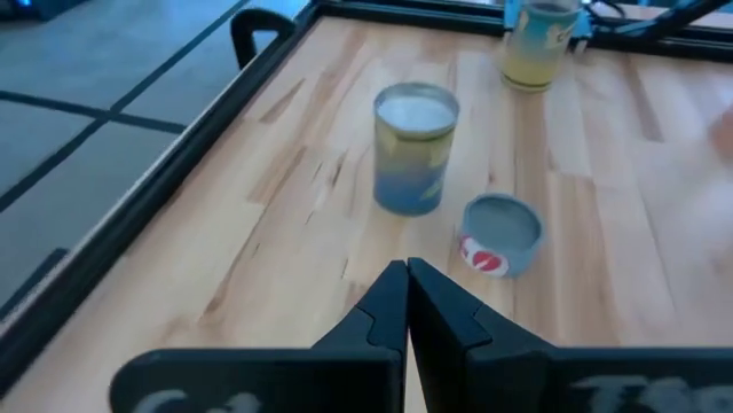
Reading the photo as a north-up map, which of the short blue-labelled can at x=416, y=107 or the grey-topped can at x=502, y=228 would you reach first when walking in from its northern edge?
the short blue-labelled can
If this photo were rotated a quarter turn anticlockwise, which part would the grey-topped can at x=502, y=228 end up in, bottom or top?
top
